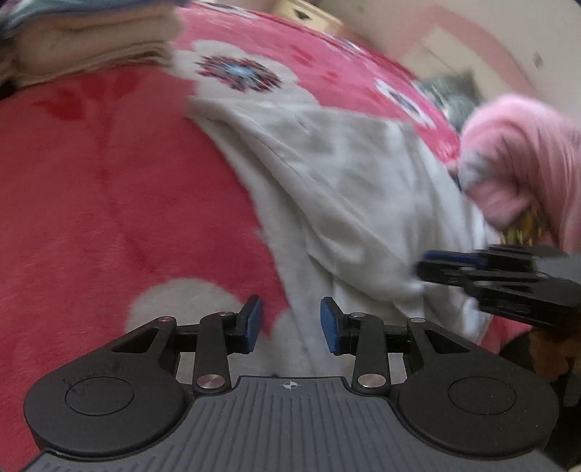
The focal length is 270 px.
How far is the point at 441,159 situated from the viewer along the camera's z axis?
0.559 metres

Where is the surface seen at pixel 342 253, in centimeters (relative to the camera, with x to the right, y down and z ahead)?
(3.4, 1.1, 18.8)

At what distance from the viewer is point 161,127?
19.9 centimetres

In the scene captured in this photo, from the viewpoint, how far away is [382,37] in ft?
4.098

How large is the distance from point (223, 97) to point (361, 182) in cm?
17.7

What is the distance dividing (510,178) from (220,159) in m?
0.534

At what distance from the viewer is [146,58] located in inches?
9.46

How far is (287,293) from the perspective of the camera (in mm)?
174

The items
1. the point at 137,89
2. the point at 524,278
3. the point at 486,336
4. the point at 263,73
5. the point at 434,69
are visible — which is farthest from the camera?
the point at 434,69

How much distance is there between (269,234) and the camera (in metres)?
0.188

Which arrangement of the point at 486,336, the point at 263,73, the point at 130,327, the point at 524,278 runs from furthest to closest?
1. the point at 263,73
2. the point at 486,336
3. the point at 524,278
4. the point at 130,327

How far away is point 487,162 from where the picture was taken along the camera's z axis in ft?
1.390

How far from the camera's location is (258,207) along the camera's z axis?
0.641 ft

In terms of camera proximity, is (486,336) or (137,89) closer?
(137,89)

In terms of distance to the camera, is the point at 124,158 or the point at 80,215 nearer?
the point at 80,215

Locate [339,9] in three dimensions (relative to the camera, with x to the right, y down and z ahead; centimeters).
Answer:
(30.0, -150.9, 130.3)

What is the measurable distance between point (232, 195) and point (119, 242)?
0.287ft

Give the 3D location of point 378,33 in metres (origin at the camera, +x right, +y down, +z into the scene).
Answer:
(0.521, -1.253, 1.257)

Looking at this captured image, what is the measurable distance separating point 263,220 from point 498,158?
49.0cm

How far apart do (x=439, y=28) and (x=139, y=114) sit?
1.602 meters

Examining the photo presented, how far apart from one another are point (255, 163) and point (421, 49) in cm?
150.3

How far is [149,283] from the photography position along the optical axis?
5.35 inches

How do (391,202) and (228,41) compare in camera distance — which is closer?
(391,202)
